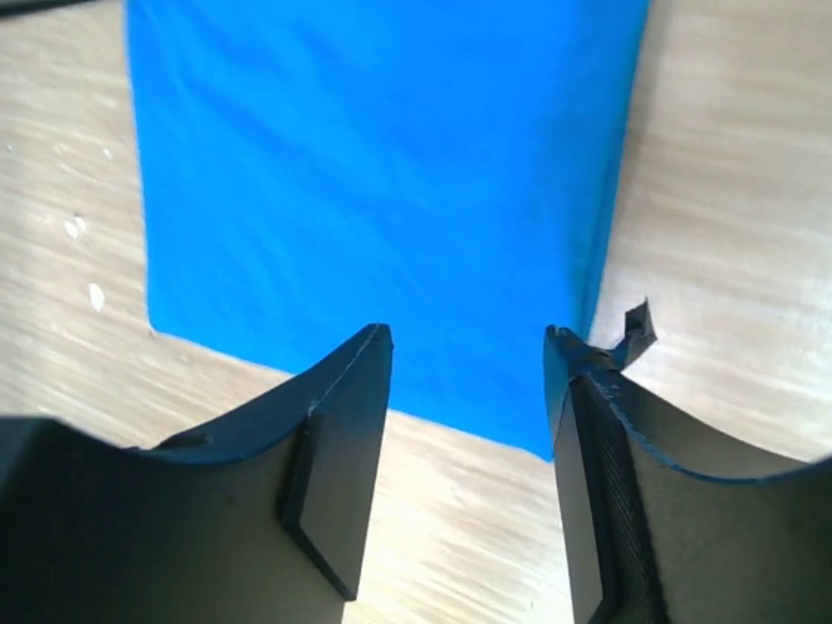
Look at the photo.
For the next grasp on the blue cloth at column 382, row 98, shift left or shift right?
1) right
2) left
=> 2
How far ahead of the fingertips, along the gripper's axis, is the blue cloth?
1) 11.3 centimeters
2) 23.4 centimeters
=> 1
